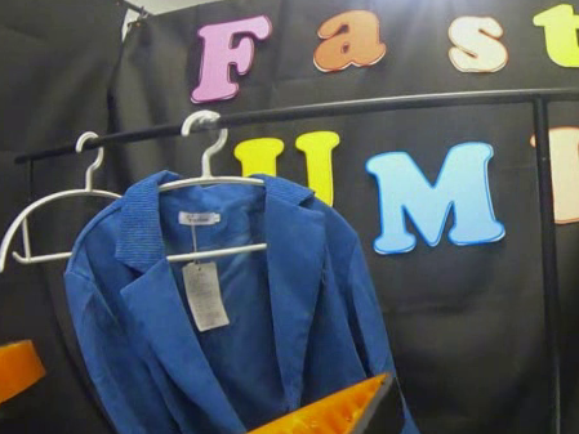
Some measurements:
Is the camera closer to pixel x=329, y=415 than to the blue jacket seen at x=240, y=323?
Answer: Yes
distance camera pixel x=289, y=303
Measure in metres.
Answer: 0.515 metres
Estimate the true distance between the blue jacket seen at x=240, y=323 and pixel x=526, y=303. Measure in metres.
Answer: 0.821 metres
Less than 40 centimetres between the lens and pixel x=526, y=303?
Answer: No
